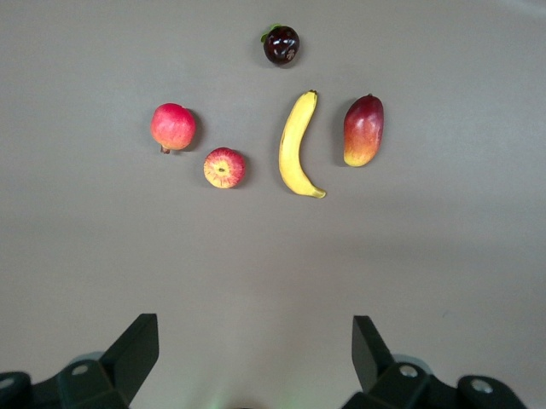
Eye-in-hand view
Exceeds 6 inches in width: the apple seen at <224, 166>? Format: JSON

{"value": false}

